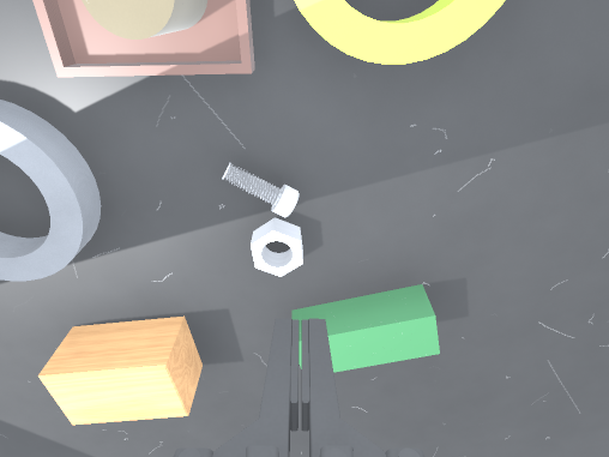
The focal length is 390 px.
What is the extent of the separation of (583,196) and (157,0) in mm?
265

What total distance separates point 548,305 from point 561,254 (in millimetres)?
47

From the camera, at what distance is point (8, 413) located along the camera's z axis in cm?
36.2

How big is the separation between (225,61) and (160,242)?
0.131 meters

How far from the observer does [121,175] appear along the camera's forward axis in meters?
0.241

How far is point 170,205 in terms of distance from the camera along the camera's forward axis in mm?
252

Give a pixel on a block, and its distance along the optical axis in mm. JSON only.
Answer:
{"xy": [375, 328], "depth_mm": 262}

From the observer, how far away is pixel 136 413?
0.932 ft

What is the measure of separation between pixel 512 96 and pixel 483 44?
0.114 feet

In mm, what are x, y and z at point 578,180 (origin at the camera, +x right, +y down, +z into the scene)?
(173, -30, 243)

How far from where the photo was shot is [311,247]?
0.268 meters

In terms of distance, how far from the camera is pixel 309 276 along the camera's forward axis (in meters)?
0.281

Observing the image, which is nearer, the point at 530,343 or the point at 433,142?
the point at 433,142

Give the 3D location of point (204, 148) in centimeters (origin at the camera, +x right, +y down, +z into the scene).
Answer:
(-6.0, -4.8, 23.2)

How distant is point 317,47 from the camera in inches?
8.05

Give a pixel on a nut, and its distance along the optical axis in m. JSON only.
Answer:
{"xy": [273, 258], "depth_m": 0.264}

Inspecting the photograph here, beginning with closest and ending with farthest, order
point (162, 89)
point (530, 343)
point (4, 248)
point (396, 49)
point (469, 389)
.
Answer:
point (396, 49)
point (162, 89)
point (4, 248)
point (530, 343)
point (469, 389)

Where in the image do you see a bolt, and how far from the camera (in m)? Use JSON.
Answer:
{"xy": [264, 190], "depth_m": 0.232}

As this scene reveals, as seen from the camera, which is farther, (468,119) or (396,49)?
(468,119)

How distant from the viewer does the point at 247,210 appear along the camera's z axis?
254 millimetres
